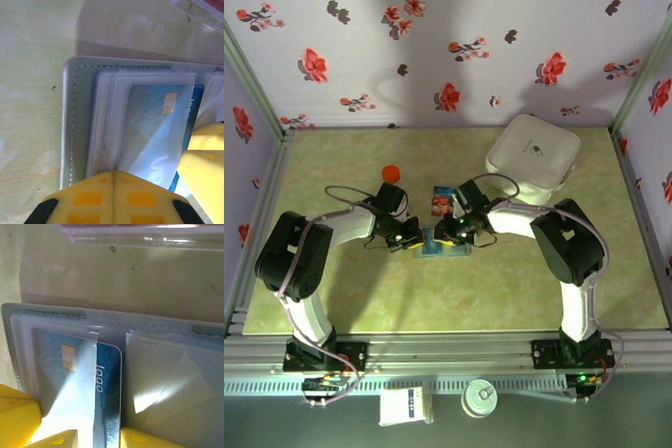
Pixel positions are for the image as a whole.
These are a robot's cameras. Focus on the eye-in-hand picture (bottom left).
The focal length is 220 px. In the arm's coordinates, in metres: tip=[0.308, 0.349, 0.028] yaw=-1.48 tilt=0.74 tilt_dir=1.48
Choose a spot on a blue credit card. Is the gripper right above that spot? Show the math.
Blue credit card: at (107, 375)
Going straight down, the gripper lands at: (101, 436)
Error right in the image ≈ 0.003 m
Error up in the image ≈ 0.030 m
Image right, in the arm's axes = (cos(yaw), sin(yaw)) = (cos(-1.48), sin(-1.48)) = (0.091, -0.996)
Image up, in the arm's axes = (-sin(yaw), cos(yaw)) = (0.996, 0.091)
Move = error right × image right + error up × image up = 0.003 × (0.091, -0.996) + 0.030 × (0.996, 0.091) = (0.030, 0.000) m
New position = tip + move = (0.308, 0.349) + (0.030, 0.000) = (0.338, 0.349) m
Length of the move = √(0.030² + 0.000²) = 0.030 m
Lined up (within 0.02 m)? 0.030 ≥ 0.02, so no
